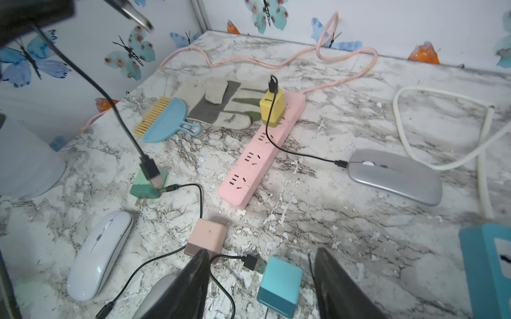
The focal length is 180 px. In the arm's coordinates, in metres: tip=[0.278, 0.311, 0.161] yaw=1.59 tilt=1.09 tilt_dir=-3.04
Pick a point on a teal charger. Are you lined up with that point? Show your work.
Teal charger: at (278, 287)
Going straight down, the gripper lands at: (276, 278)
Error right in the picture: about 0.002 m
Error up in the picture: about -0.007 m
Picture right, in the arm's axes = (cos(yaw), sin(yaw)) = (cos(1.59), sin(1.59)) = (-0.019, 1.000)
Picture up, in the arm's axes = (-sin(yaw), cos(yaw)) = (-1.000, -0.019)
Move = error right * picture right + error up * picture up = 0.002 * (-0.019, 1.000) + (-0.007) * (-1.000, -0.019) = (0.007, 0.002) m
New position = tip + move = (0.278, 0.311) + (0.007, 0.002) = (0.285, 0.313) m
Distance to move = sqrt(0.007^2 + 0.002^2) = 0.007 m
Lined up (within 0.02 m)? 0.007 < 0.02, so yes
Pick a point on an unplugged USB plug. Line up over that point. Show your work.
Unplugged USB plug: at (254, 263)
Going straight down, the gripper lands at: (276, 278)
Error right in the picture: about -0.028 m
Error up in the picture: about 0.017 m
Picture right, in the arm's axes = (cos(yaw), sin(yaw)) = (cos(1.59), sin(1.59)) = (-0.019, 1.000)
Picture up, in the arm's axes = (-sin(yaw), cos(yaw)) = (-1.000, -0.019)
Move = error right * picture right + error up * picture up = -0.028 * (-0.019, 1.000) + 0.017 * (-1.000, -0.019) = (-0.016, -0.028) m
New position = tip + move = (0.278, 0.311) + (-0.016, -0.028) = (0.262, 0.283) m
Distance to move = sqrt((-0.016)^2 + (-0.028)^2) = 0.032 m
Lined up to begin with (within 0.02 m)? 0.032 >= 0.02, so no
